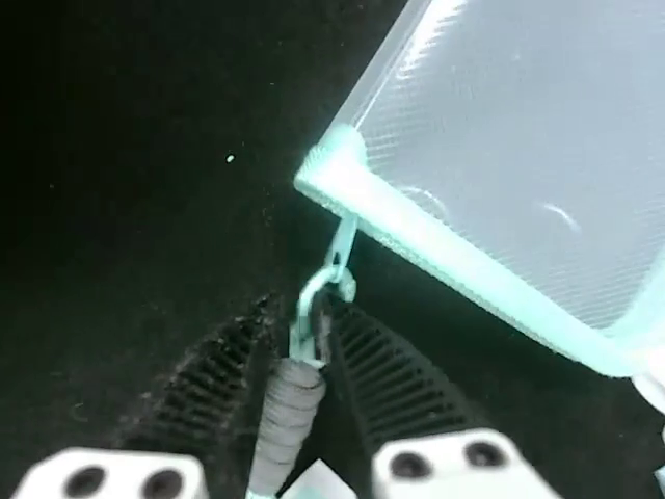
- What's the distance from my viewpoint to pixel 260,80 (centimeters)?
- Around 13.2cm.
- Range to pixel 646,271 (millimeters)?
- 155mm or so.
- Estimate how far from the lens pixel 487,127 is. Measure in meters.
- Estimated at 0.142m.
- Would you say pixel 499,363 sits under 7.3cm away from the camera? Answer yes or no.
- no
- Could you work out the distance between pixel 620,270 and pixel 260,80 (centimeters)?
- Around 12.8cm.
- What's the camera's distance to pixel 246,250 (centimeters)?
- The camera is 13.6cm from pixel 246,250.
